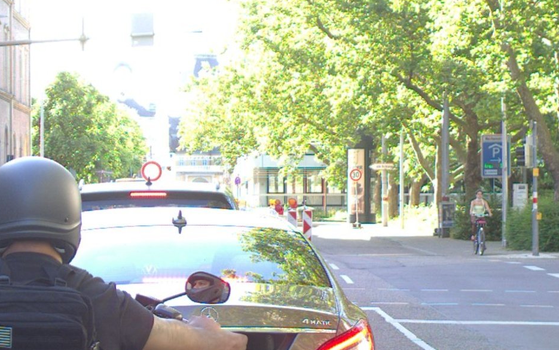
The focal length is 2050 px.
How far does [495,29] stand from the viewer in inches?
2242

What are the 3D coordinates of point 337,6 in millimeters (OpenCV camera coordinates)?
(2109, -6095, 75206)

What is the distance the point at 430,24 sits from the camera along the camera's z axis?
2755 inches

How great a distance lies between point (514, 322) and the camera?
24991 mm

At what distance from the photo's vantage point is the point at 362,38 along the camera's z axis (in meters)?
72.3

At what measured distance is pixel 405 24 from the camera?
71.1 m

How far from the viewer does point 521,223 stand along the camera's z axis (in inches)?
2407

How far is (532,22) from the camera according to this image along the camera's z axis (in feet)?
193

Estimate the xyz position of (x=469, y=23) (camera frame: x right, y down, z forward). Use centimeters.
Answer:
(535, -425, 5815)

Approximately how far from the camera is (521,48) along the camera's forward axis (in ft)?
183

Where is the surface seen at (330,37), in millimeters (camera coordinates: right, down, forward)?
(1941, -5147, 77392)

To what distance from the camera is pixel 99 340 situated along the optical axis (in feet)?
16.3
